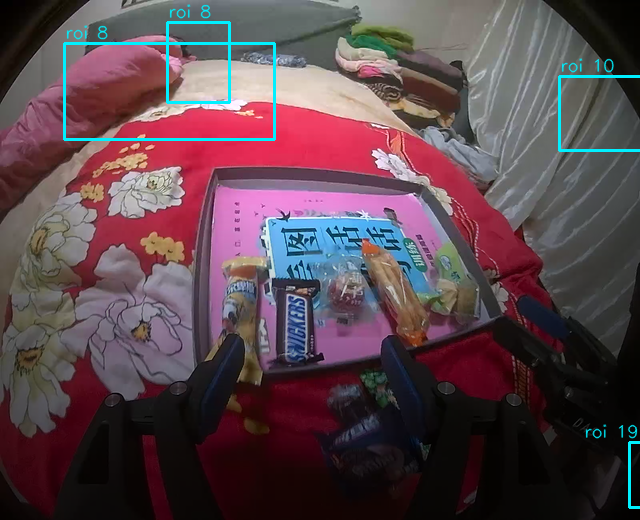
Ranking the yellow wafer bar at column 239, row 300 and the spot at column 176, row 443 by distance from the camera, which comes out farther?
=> the yellow wafer bar at column 239, row 300
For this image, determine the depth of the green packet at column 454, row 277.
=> 240 mm
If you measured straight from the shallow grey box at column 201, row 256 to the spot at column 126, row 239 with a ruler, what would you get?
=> 80 mm
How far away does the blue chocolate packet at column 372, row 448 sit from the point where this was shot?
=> 123 mm
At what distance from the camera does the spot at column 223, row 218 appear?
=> 242 mm
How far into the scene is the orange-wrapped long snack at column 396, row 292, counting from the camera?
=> 196 mm
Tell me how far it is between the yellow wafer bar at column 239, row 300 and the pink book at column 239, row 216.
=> 121 mm
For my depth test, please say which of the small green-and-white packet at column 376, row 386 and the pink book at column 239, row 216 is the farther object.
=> the pink book
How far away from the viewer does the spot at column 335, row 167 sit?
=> 364 mm
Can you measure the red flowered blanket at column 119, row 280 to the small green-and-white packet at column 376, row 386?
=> 242 mm
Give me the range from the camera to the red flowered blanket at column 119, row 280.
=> 178 mm
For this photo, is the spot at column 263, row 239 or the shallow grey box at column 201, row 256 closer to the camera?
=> the shallow grey box at column 201, row 256
